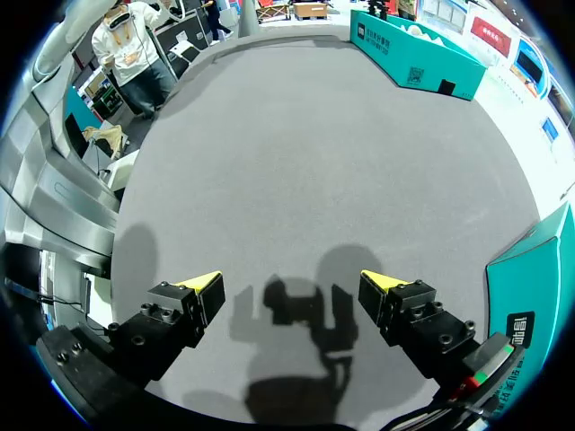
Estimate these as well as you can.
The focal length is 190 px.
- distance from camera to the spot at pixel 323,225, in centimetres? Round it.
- roughly 22 centimetres
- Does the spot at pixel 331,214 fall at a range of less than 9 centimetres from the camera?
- nope
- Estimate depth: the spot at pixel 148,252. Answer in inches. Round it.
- roughly 9 inches
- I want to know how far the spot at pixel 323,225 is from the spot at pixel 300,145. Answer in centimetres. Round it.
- roughly 13 centimetres
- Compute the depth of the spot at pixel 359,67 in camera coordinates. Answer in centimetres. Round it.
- roughly 37 centimetres
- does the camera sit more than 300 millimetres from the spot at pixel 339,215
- nope
